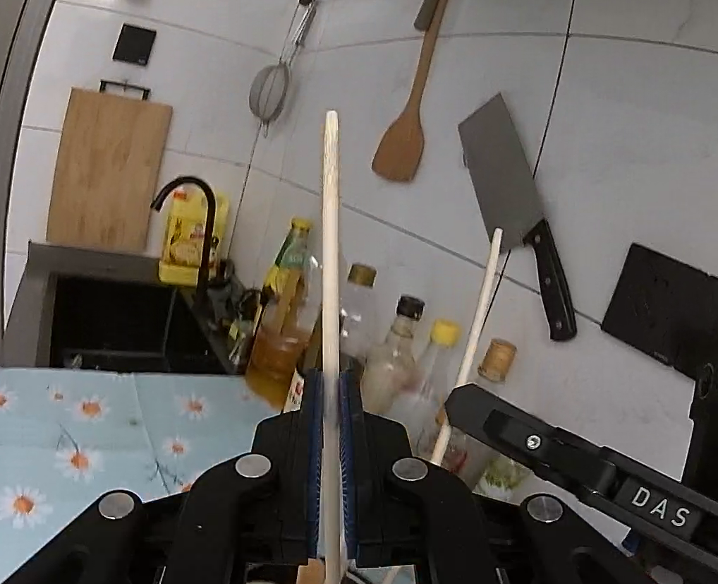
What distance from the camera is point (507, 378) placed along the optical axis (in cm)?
46.1

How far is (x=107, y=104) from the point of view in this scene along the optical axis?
2.606 feet

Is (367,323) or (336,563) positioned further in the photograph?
(367,323)

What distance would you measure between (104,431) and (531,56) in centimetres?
70.2

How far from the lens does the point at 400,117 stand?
2.006ft

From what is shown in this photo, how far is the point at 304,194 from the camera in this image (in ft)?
2.748

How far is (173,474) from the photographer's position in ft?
1.453

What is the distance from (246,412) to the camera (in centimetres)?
61.9

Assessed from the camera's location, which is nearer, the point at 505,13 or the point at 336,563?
the point at 336,563

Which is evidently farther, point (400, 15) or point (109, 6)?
point (109, 6)

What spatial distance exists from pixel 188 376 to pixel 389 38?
658 mm

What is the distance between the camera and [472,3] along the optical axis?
20.22 inches

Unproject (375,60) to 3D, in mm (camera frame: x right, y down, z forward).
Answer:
(33, -402, 686)

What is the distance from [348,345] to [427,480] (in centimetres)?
49.8

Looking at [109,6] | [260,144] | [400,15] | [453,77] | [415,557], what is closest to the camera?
[415,557]

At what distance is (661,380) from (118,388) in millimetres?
667

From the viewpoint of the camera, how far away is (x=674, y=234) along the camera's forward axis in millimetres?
322

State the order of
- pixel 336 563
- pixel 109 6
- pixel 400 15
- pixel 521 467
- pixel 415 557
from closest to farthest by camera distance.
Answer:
pixel 415 557 < pixel 336 563 < pixel 521 467 < pixel 400 15 < pixel 109 6

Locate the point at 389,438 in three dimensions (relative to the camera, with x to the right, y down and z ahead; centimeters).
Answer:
(0.7, 3.2, 9.2)

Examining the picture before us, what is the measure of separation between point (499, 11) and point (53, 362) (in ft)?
2.739

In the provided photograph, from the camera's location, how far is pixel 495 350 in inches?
16.72

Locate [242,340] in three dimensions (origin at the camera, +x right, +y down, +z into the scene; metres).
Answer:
(-0.206, 0.088, 0.755)

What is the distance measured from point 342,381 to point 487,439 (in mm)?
77
